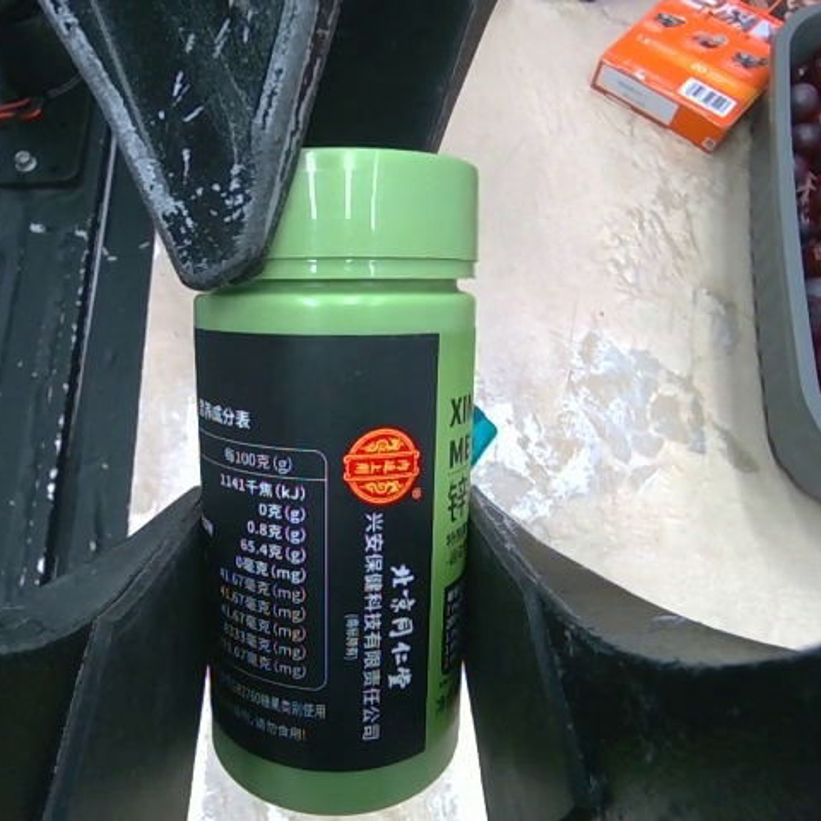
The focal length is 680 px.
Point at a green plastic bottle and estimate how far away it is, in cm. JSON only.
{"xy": [336, 360], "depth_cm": 9.7}
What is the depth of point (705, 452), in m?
0.365
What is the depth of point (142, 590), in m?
0.088
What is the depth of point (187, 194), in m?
0.092
